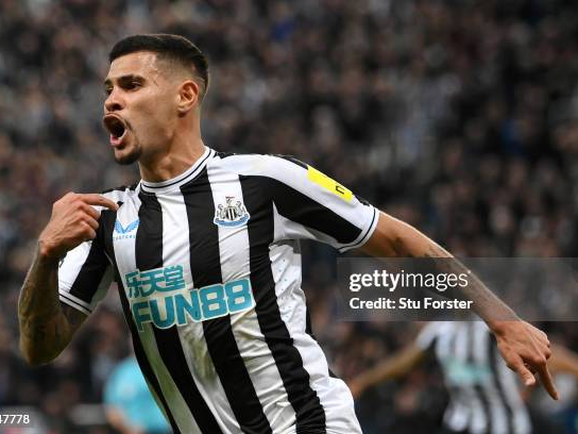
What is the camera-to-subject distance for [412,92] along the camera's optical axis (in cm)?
3445

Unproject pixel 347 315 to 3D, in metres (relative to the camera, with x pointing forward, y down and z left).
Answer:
(10.20, 0.40, -0.24)

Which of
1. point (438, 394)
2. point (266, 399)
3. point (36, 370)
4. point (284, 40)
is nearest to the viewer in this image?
point (266, 399)

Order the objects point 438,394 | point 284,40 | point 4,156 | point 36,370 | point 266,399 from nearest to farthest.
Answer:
point 266,399 → point 438,394 → point 36,370 → point 4,156 → point 284,40

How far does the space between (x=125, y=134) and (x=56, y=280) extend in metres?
0.62

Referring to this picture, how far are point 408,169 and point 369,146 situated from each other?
6.27 feet

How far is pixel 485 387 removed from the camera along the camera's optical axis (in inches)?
647

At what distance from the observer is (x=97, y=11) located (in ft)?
127

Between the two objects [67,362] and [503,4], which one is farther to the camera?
[503,4]

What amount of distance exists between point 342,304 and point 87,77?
2624 centimetres

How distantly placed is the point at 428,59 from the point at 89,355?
11.5 m

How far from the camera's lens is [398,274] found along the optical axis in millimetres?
9361

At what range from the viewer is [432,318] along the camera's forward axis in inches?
392

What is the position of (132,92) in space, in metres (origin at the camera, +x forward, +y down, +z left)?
(9.05, -0.46, 0.57)

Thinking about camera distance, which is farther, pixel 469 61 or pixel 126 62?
pixel 469 61

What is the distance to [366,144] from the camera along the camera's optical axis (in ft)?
109

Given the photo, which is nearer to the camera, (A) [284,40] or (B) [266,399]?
(B) [266,399]

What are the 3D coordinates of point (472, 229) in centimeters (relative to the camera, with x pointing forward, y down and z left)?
(2746, 14, -203)

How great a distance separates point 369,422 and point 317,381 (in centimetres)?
1175

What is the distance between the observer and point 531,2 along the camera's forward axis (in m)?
36.1

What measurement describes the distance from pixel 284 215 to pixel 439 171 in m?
21.4

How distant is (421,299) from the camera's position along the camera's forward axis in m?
9.68

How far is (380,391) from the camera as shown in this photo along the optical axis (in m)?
21.4
